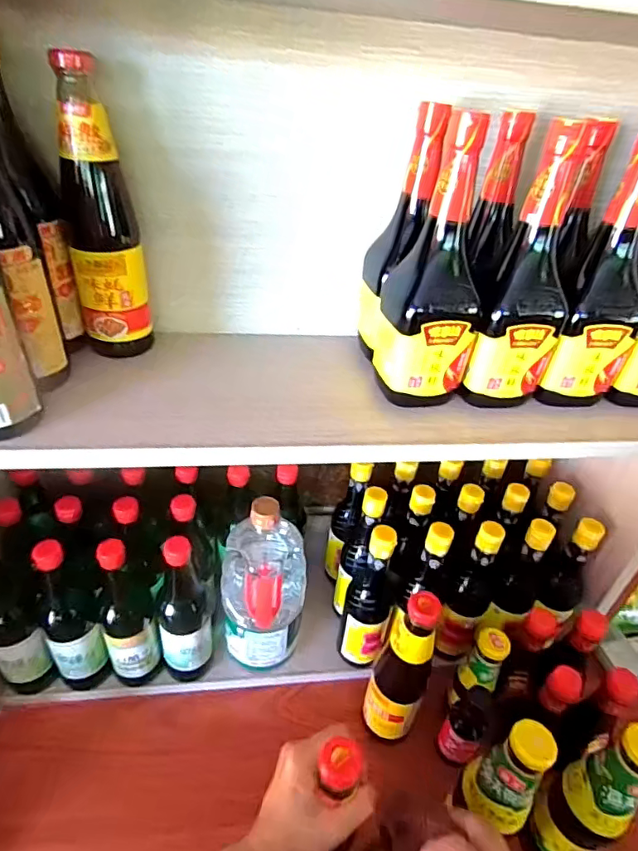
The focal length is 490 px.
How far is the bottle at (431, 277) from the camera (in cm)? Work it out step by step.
Edges: (457, 109), (416, 406)
True size ≈ 28.3 cm
Apparent size = √((457 − 416)² + (406 − 109)²) = 300 px
Depth = focal length × true size / apparent size = 490 × 28.3 / 300 = 46.2 cm
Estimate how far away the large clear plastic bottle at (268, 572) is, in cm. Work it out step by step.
Edges: (264, 495), (264, 669)
True size ≈ 23.1 cm
Apparent size = 669 − 495 = 174 px
Depth = focal length × true size / apparent size = 490 × 23.1 / 174 = 65.1 cm
